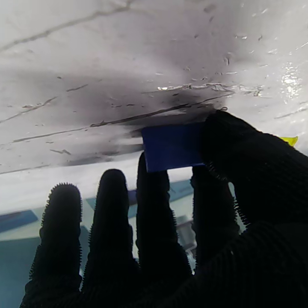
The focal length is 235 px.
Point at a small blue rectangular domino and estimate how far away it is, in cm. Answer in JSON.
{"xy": [171, 145], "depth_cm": 10.5}
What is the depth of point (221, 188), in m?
0.116
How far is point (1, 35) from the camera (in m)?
0.040
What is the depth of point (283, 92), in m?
0.095
